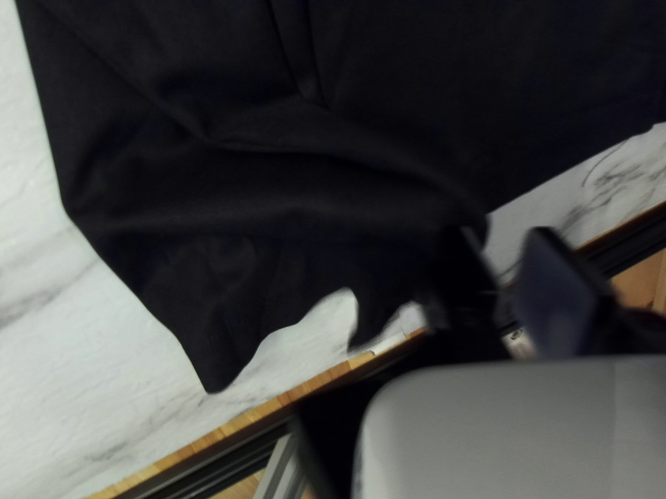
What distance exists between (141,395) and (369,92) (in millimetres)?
190

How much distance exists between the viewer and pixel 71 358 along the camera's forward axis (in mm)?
222

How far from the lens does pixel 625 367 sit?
83 mm

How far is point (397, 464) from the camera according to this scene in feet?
0.221

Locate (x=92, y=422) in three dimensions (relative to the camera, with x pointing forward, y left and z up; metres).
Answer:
(0.247, 0.126, -0.091)

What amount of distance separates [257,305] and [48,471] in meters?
0.149

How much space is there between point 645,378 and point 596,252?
1.007 ft

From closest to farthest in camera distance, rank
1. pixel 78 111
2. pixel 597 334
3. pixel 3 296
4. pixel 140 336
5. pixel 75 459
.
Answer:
pixel 597 334
pixel 78 111
pixel 3 296
pixel 140 336
pixel 75 459

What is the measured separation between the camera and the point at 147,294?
0.213 m

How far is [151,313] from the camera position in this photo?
22.8 cm

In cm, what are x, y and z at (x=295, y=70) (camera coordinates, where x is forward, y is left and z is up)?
(19.2, 1.5, 7.1)

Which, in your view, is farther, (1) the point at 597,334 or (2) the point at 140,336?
(2) the point at 140,336

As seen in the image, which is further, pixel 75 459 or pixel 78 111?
pixel 75 459

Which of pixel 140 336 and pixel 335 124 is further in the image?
pixel 140 336

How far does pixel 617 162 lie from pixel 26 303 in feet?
1.098

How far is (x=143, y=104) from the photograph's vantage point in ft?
0.577

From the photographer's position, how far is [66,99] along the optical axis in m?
0.162

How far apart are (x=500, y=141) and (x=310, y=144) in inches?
4.48

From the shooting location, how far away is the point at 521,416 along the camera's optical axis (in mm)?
73

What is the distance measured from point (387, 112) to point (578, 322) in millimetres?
129

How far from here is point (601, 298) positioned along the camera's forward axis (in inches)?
4.84

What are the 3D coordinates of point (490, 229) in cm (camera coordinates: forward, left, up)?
(29.5, -9.2, 1.2)

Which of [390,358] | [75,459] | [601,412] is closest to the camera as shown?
[601,412]
